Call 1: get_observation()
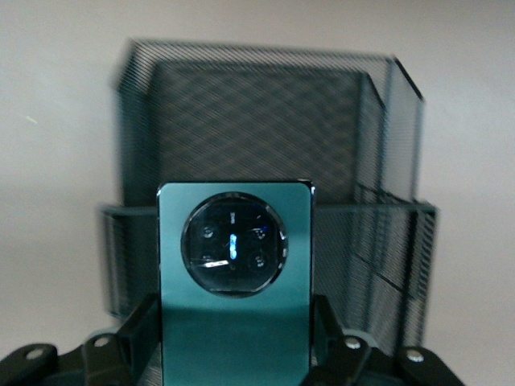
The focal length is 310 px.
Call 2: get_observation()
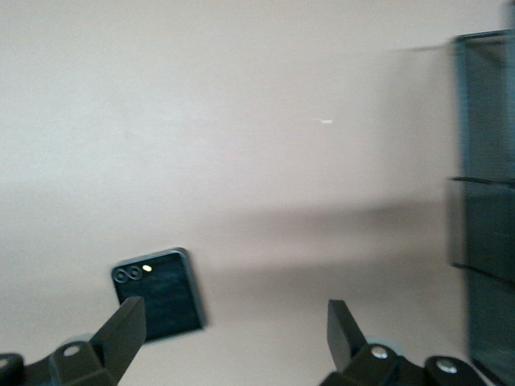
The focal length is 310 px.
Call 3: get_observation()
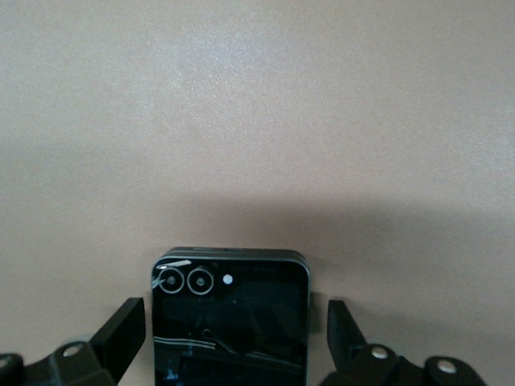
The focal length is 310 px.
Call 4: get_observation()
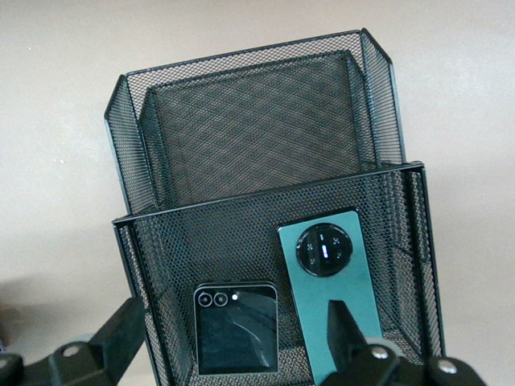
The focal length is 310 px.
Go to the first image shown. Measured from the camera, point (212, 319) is 0.140 m away.
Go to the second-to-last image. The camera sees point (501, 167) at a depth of 0.140 m.
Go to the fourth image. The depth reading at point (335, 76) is 0.375 m.
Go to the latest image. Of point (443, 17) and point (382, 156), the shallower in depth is point (382, 156).
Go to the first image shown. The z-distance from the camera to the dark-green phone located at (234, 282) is 0.136 m.
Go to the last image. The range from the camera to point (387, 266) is 0.346 m.
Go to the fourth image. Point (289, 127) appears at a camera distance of 0.383 m.
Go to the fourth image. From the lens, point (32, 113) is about 0.383 m away.
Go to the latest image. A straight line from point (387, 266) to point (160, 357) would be 0.251 m long.
